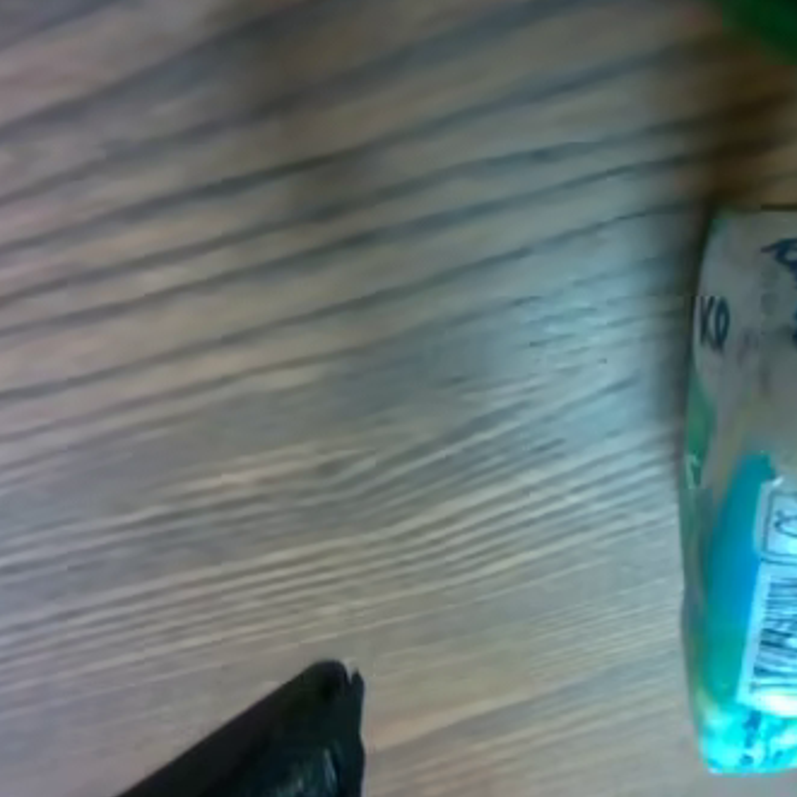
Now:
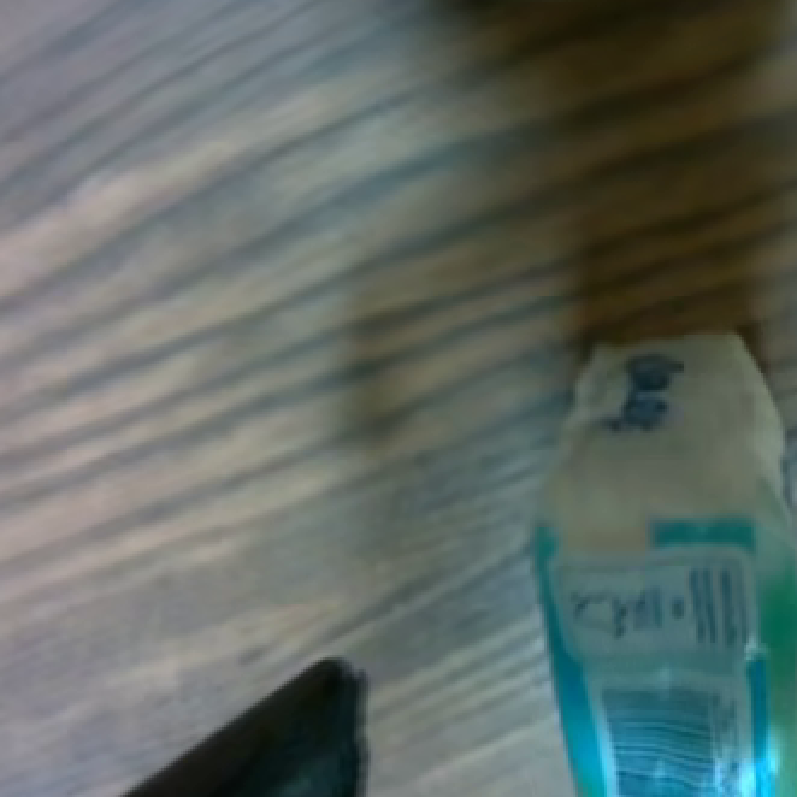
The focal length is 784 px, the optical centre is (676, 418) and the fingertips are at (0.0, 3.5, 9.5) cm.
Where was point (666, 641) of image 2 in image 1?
out of view
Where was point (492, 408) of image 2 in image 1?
[599, 258]
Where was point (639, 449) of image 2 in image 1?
out of view
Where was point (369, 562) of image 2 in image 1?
[455, 392]
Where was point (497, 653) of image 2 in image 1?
[567, 474]
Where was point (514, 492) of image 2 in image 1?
[608, 338]
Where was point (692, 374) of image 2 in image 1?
out of view
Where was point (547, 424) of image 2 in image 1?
[654, 278]
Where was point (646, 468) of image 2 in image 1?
out of view
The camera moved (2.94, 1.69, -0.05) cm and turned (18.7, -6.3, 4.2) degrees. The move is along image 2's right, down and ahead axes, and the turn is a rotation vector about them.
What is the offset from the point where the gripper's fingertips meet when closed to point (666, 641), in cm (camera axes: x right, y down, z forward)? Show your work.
In image 1: out of view, so can't triangulate
Estimated depth ≈ 7.2 cm
Right of the camera = (x − centre x) × depth / focal length = (666 − 676) × 7.2 / 784 = -0.1 cm
Down from the camera = (y − centre y) × depth / focal length = (641 − 418) × 7.2 / 784 = 2.0 cm
Offset = (right, down, depth) − fingertips = (-0.1, 2.0, 7.2) − (0.0, 3.5, 9.5) = (-0.1, -1.5, -2.3) cm
Between the fingers? no
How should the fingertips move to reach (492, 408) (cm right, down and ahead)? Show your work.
In image 1: (599, 258)
Lens distortion: small
With the camera's turn undone = (599, 258) rotated by (-18.7, 6.3, -4.2) degrees = (685, 520)
Parallax in x = 685 − 492 = 193 px
Pixels from centre = 685 − 676 = 9 px
Depth = (focal length × move right − pixels from centre × move ahead) / parallax = (784 × 2.94 − 9 × (-0.05)) / 193 = (2304.96 − (-0.45)) / 193 = 2305.41 / 193 = 11.9 cm
Right of the camera = (x − centre x) × depth / focal length = (492 − 676) × 11.9 / 784 = -2.8 cm
Down from the camera = (y − centre y) × depth / focal length = (408 − 418) × 11.9 / 784 = -0.2 cm
Offset = (right, down, depth) − fingertips = (-2.8, -0.2, 11.9) − (0.0, 3.5, 9.5) = (-2.8, -3.7, 2.4) cm
Between the fingers? no
